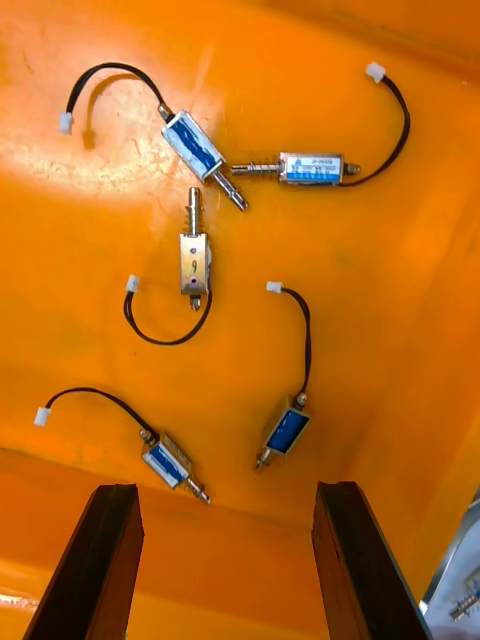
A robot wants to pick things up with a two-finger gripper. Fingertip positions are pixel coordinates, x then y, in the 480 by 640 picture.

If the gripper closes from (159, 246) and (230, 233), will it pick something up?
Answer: Yes

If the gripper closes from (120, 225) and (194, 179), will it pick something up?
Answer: No

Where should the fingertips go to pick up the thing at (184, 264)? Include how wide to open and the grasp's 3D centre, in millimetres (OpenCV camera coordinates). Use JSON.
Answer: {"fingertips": [[160, 239], [232, 239]], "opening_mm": 37, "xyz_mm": [-18, -36, 203]}

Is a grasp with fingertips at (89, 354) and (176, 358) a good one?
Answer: No

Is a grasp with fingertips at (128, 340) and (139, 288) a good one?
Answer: No

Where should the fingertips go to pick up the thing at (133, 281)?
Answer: [[107, 304], [160, 307]]

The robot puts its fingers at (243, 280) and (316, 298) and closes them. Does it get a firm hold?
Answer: No

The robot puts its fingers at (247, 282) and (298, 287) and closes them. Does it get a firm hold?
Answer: No

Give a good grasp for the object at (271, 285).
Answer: [[257, 328], [314, 255]]

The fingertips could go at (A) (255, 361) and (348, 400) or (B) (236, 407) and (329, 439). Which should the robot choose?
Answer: B

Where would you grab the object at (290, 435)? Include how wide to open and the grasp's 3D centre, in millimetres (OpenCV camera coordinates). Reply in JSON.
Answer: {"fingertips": [[250, 417], [307, 443]], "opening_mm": 37, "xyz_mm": [28, 70, 227]}

